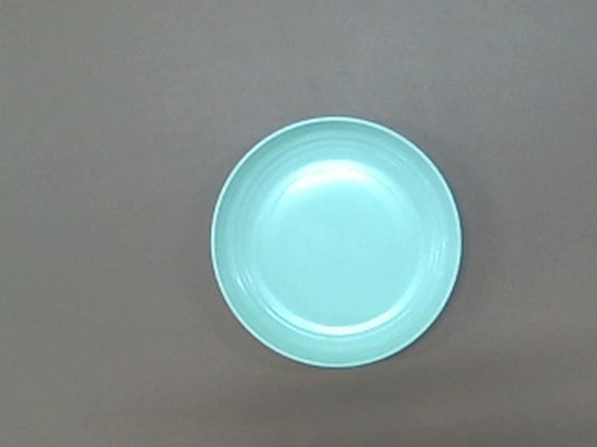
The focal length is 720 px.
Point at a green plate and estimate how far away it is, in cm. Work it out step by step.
Position in the image: (336, 242)
Opposite edges: (247, 153), (425, 331)
Apparent size = √((425 - 247)² + (331 - 153)²) = 252 px
Actual size ≈ 19.8 cm
Distance from the camera = focal length · actual size / apparent size = 720 · 19.8 / 252 = 56.6 cm
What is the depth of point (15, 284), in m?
0.62
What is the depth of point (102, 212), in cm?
60.2
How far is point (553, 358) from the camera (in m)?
0.59
